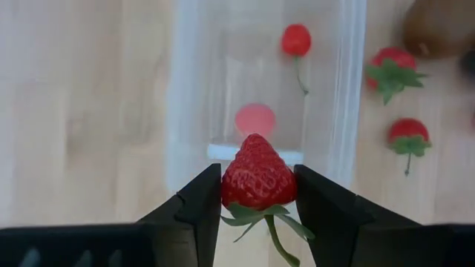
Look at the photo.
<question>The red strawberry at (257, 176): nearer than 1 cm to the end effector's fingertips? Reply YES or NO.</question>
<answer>NO</answer>
